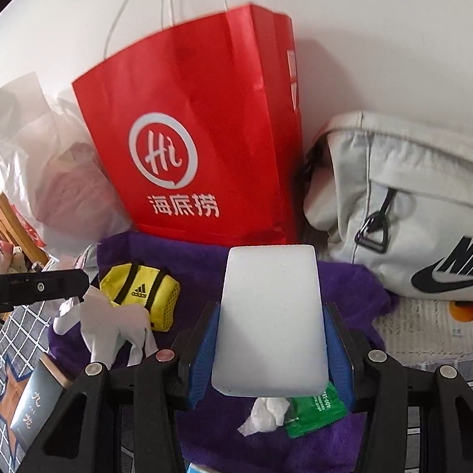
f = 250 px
To grasp the white sponge block at (271,346), the gripper must open about 1.9 in.
Between the white tissue at (267,413) and the white sponge block at (271,346), the one that lies farther from the camera is the white tissue.
A straight line from the white sponge block at (271,346) to the white tissue at (267,413) would be 3.9 in long.
